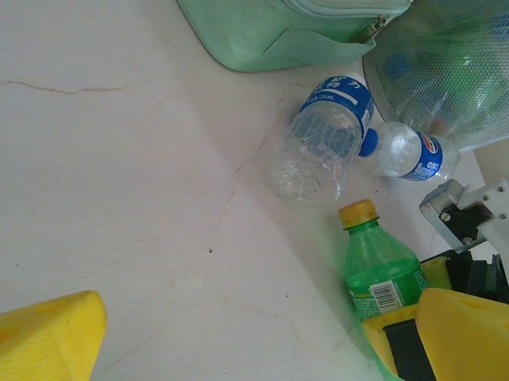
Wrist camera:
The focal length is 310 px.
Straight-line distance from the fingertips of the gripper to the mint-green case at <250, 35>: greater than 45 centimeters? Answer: no
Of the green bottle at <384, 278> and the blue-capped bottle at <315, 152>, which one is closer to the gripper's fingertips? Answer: the blue-capped bottle
